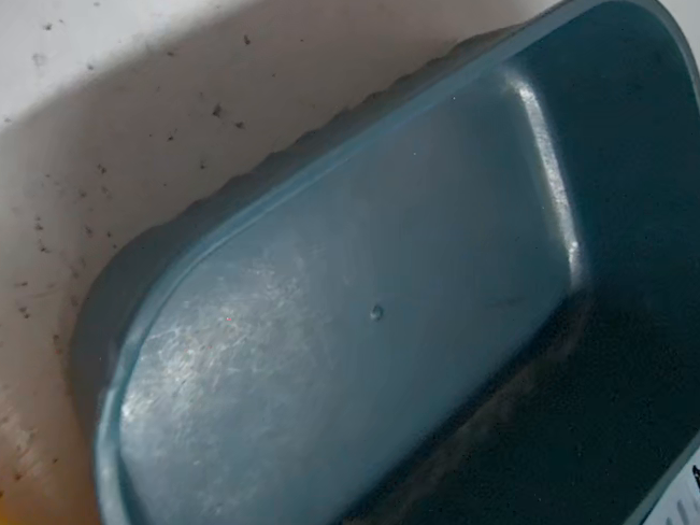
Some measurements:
Question: I need to know: is the surface at (58, 399) over 0.4 metres from the camera? (yes/no)
Answer: No.

Question: I need to know: is the surface at (491, 365) over 0.2 metres from the camera? (yes/no)
Answer: Yes.

Question: I need to know: is the surface at (651, 172) over 0.56 metres from the camera? (yes/no)
Answer: No.

Question: I need to know: is the surface at (39, 286) over 0.4 metres from the camera? (yes/no)
Answer: No.

Question: I need to know: is the surface at (483, 130) over 0.2 metres from the camera? (yes/no)
Answer: Yes.

Question: I need to know: is the surface at (301, 237) over 0.6 metres from the camera? (yes/no)
Answer: No.

